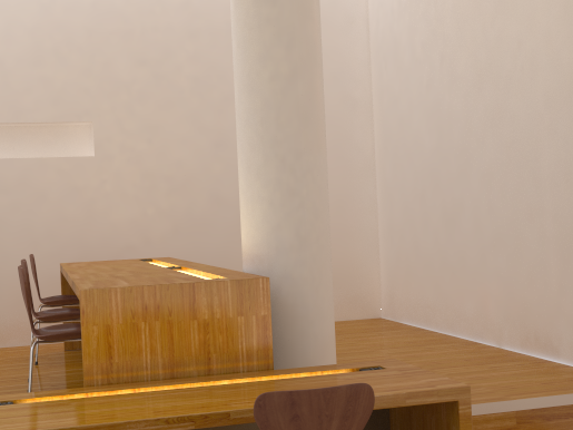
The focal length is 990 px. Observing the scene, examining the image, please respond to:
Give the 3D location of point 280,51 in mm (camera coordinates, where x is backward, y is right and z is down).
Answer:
(-4537, -24, -747)

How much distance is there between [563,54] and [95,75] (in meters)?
3.76

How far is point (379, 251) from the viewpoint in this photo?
804 centimetres

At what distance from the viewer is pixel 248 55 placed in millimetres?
4583

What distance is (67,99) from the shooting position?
24.5 ft

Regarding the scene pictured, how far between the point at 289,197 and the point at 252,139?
1.06 feet

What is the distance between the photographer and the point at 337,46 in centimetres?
798

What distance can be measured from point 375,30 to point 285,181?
3.69 metres

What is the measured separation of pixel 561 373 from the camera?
4.92 meters

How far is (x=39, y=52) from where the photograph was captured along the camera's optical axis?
742cm

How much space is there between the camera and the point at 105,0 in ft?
24.7

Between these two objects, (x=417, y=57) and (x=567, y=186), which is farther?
(x=417, y=57)

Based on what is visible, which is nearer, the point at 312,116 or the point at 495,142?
the point at 312,116

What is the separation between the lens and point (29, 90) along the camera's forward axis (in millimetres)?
7398

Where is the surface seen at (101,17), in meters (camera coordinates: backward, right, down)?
(-7.53, -1.39, -1.49)

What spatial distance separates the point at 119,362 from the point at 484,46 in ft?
10.6

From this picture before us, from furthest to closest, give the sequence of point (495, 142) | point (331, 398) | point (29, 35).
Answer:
point (29, 35) → point (495, 142) → point (331, 398)

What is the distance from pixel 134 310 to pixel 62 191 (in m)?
3.71

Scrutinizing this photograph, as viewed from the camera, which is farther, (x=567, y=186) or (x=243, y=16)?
(x=567, y=186)

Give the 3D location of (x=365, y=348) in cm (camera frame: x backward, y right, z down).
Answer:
(-626, 50, 85)

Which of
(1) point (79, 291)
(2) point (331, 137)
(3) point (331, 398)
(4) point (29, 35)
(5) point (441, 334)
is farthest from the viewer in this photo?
(2) point (331, 137)

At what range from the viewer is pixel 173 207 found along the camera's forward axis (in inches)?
301

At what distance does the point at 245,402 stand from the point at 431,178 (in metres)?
3.85
